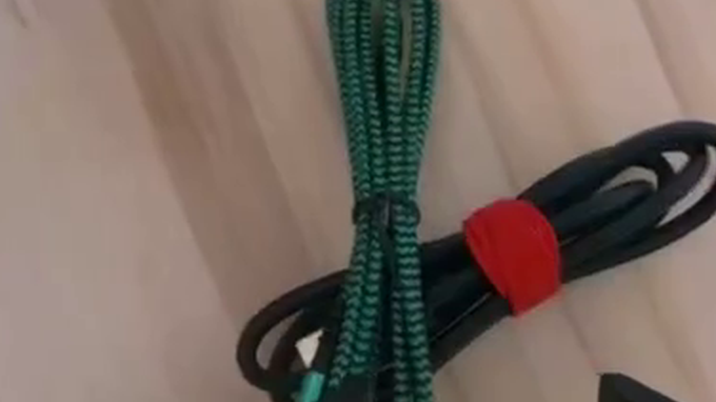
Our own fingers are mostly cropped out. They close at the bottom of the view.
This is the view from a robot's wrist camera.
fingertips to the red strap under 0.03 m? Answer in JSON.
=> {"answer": false}
